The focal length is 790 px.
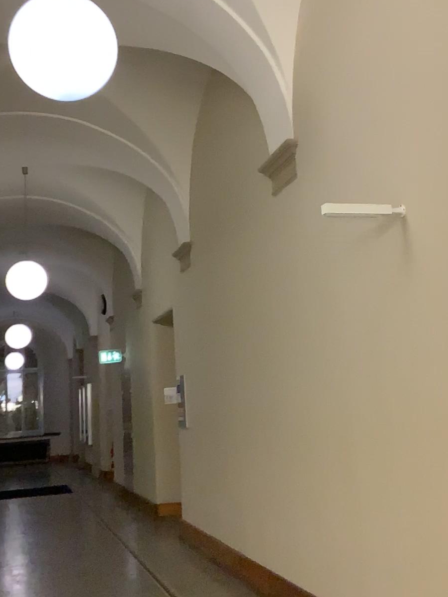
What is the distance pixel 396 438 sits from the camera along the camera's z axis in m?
4.20

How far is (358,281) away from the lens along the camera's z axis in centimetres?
456

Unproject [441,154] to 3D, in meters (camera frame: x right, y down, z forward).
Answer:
(1.02, -0.67, 3.65)

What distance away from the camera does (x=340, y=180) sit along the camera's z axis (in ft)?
15.6

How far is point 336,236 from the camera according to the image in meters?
4.86

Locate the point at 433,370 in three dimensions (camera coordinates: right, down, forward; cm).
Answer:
(101, 34, 381)

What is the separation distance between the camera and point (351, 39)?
4.53m

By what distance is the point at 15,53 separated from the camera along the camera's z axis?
352cm

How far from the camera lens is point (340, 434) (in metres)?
4.81

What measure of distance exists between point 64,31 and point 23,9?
226 mm

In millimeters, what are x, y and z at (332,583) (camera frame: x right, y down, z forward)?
(660, 1716, 4903)

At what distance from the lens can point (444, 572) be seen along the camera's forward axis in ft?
12.3

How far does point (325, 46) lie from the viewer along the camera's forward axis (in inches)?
192
